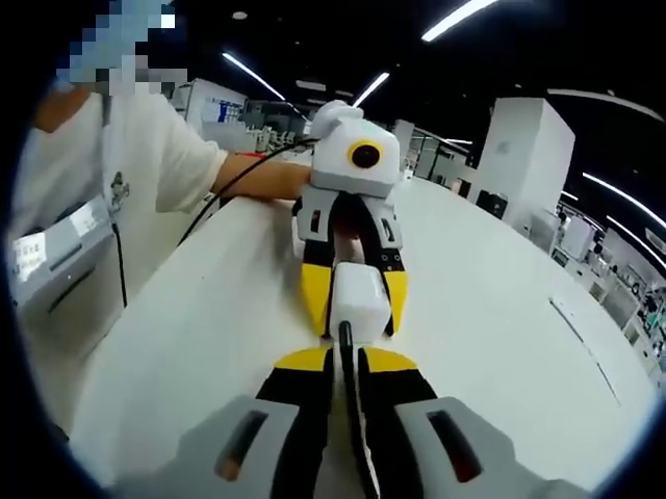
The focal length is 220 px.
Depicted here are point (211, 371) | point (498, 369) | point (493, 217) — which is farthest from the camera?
point (493, 217)

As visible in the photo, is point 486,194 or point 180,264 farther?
point 486,194

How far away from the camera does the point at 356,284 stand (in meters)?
0.148

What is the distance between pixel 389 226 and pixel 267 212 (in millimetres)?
195

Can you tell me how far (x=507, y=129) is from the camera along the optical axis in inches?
85.22

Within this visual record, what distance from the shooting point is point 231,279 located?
167mm

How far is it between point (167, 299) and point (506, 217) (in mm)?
3110

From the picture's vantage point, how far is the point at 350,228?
9.24 inches

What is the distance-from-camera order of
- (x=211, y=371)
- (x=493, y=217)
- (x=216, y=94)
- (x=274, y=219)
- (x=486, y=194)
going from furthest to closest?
(x=216, y=94), (x=486, y=194), (x=493, y=217), (x=274, y=219), (x=211, y=371)

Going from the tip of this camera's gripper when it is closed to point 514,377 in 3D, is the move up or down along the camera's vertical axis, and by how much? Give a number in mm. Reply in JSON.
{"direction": "down", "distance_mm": 57}

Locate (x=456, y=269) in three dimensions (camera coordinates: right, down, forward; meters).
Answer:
(0.165, 0.024, 0.297)

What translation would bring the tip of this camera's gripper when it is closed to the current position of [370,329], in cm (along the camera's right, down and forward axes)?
(0.6, -0.6, 1.1)

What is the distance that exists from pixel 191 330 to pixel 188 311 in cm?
1.8

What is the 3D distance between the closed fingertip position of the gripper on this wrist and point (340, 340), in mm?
14

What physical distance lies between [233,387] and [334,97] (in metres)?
6.598

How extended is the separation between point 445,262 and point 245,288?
0.899ft

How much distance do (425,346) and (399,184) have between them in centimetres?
87.0

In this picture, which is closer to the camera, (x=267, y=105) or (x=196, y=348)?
(x=196, y=348)

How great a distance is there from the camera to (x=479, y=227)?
2.076 ft

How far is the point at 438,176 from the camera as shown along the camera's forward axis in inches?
204.71

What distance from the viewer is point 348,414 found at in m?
0.098

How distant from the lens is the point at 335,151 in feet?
0.558

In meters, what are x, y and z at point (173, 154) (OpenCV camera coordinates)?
(-0.238, -0.138, 0.212)

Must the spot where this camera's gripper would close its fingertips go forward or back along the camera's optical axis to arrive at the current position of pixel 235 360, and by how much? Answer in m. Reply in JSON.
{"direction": "back", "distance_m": 0.020}

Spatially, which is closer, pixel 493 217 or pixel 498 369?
pixel 498 369

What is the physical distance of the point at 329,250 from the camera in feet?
0.542

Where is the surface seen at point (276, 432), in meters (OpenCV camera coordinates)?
(-0.019, 0.050, 0.043)
